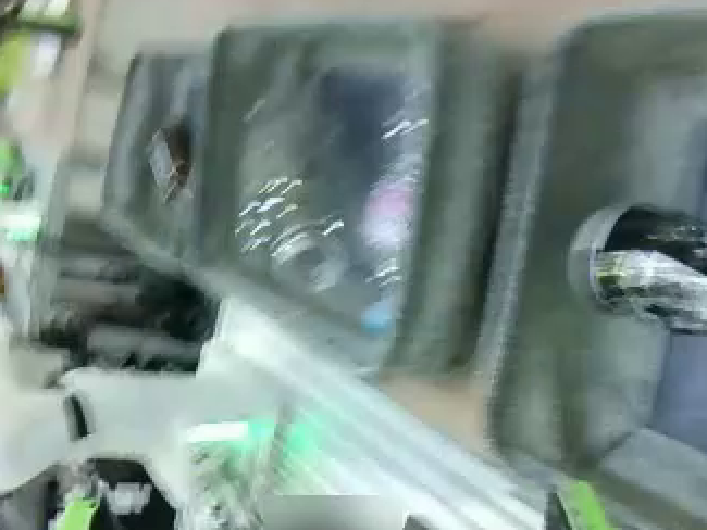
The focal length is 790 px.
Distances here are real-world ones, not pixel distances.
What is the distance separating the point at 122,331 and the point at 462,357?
214.5 cm

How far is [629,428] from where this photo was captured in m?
0.38

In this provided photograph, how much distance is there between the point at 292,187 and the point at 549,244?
35.6 cm

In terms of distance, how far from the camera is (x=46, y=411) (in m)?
0.87

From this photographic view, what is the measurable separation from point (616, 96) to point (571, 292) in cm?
10.3

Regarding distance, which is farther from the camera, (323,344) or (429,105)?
(323,344)

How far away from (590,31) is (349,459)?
609 millimetres

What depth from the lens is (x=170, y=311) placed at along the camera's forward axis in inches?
100.04

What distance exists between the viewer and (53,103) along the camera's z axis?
2378 millimetres

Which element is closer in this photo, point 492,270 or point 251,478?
point 492,270

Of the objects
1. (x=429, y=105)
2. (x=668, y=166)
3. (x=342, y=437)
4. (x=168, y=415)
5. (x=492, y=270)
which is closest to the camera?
(x=668, y=166)

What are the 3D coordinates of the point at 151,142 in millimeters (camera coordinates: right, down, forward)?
(-241, -149, 912)

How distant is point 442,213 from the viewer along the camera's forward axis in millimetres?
439

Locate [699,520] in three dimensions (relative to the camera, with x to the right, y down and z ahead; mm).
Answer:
(162, 116, 328)

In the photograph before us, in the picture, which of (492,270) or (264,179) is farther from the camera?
(264,179)

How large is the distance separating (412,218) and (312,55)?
0.29 m

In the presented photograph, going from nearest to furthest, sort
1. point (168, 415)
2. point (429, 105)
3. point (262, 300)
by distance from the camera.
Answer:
1. point (429, 105)
2. point (262, 300)
3. point (168, 415)

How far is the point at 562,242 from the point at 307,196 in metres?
0.33

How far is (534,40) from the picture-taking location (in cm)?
48.5

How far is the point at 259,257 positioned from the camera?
696 millimetres

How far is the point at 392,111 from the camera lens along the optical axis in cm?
59.3

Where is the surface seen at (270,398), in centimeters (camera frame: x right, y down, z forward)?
(-10.6, 17.2, 99.6)

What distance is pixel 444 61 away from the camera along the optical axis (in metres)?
0.42
